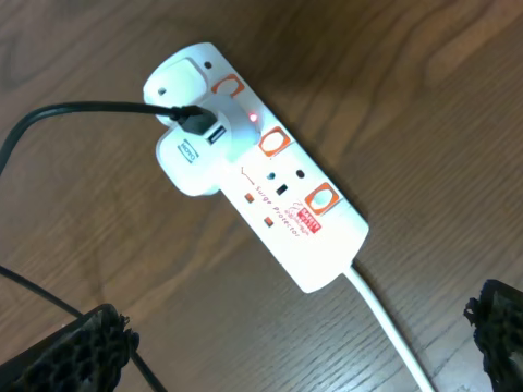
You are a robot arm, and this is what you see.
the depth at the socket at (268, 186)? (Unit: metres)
Roughly 0.259 metres
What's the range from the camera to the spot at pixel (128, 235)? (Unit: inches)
Roughly 12.5 inches
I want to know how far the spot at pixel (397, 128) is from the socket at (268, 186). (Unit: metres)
Roughly 0.107 metres
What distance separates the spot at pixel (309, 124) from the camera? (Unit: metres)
Roughly 0.277 metres
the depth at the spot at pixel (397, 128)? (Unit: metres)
Roughly 0.260 metres
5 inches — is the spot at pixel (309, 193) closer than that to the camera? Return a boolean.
False
